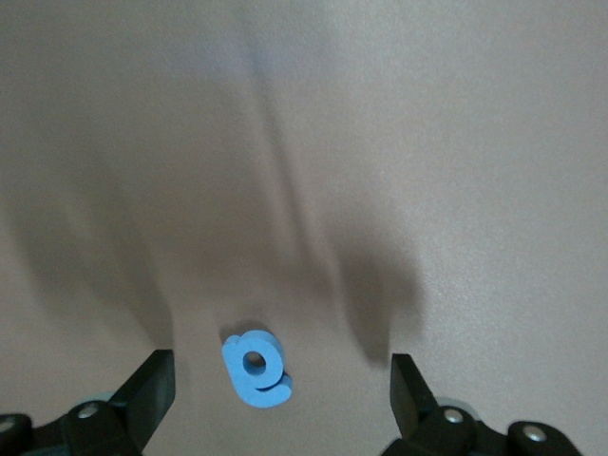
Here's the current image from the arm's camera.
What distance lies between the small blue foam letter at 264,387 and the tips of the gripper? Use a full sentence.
The gap from the gripper tips to the small blue foam letter at 264,387 is around 13 mm.
